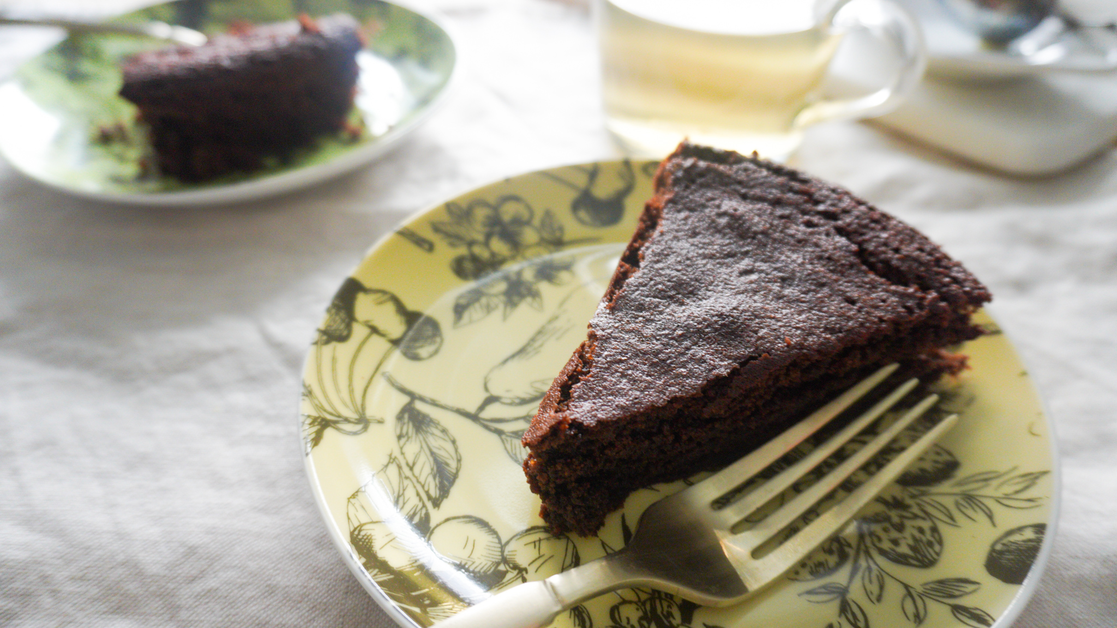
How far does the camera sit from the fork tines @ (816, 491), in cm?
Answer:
16.3 centimetres.
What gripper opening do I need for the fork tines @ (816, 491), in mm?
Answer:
22 millimetres.
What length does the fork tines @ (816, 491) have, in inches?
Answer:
2.0 inches.
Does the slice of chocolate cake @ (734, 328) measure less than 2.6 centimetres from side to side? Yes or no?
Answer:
No.
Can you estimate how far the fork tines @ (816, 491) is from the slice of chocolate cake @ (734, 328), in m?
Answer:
0.037 metres.
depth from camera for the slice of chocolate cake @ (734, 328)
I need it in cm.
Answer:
17.6 centimetres.
